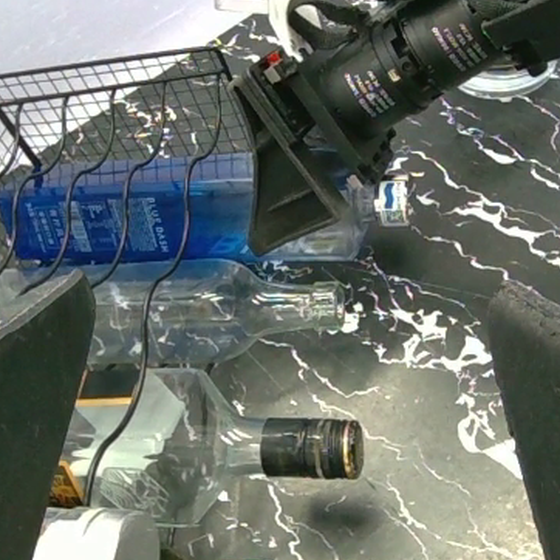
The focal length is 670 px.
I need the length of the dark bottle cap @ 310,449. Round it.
5 centimeters
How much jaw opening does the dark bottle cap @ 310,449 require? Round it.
3 centimeters
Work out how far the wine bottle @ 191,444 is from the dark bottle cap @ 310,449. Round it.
6 centimeters
